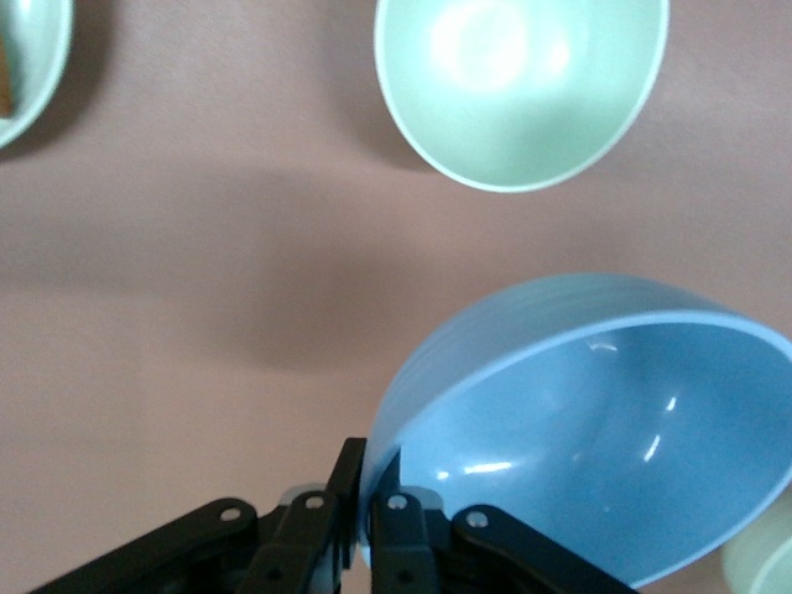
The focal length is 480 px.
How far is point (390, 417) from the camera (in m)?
0.123
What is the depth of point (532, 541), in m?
0.102
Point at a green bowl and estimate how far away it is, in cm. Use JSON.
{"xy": [510, 93], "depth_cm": 26.7}
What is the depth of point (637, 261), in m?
0.332
